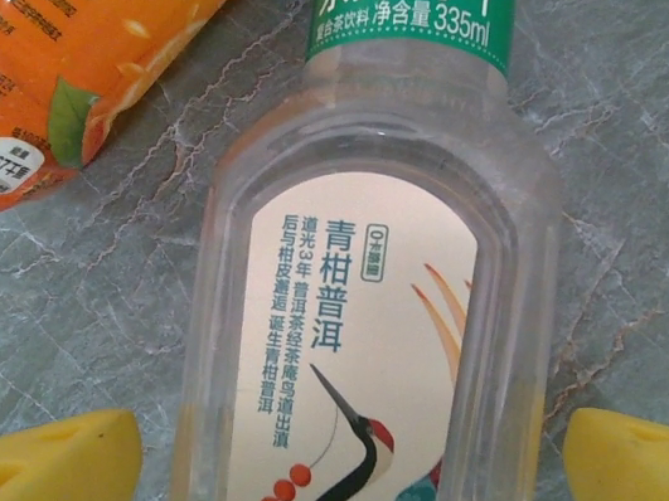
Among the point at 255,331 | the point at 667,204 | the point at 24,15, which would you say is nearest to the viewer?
the point at 255,331

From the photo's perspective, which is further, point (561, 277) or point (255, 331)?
point (561, 277)

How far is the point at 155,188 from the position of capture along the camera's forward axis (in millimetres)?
141

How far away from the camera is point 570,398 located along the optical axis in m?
0.115

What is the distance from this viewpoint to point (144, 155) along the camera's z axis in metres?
0.142

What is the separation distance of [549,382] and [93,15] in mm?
127

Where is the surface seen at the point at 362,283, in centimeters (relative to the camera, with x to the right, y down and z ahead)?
(0.4, 0.5, 6.7)

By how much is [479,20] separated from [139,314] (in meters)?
0.113

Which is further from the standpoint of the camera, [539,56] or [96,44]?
[539,56]

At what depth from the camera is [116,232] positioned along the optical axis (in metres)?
0.142

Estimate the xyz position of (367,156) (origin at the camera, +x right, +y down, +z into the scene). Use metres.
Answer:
(0.005, -0.013, 0.069)

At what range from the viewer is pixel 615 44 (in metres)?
0.118

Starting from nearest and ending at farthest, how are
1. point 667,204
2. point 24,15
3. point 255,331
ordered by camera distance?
1. point 255,331
2. point 24,15
3. point 667,204

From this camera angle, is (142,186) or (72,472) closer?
(72,472)

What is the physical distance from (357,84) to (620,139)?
3.10 inches

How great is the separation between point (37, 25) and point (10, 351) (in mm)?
98

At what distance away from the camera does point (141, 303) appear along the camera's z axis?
0.139 metres

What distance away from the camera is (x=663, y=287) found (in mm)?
113

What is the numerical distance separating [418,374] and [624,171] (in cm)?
8.5

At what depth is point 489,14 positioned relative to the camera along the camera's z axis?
0.080 metres

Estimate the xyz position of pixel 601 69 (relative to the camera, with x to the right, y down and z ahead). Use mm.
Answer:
(66, -45, 118)

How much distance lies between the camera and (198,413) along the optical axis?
0.236 feet

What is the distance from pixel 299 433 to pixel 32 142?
3.30 inches
